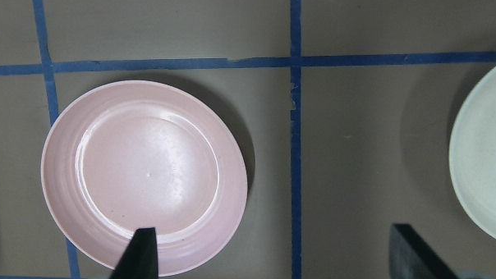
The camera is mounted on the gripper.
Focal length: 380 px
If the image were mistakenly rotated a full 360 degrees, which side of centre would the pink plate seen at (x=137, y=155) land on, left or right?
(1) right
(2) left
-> (2)
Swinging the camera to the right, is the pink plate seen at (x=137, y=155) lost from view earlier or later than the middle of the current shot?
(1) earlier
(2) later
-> (1)
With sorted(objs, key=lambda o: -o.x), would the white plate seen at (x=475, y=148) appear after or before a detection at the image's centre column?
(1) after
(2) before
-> (2)
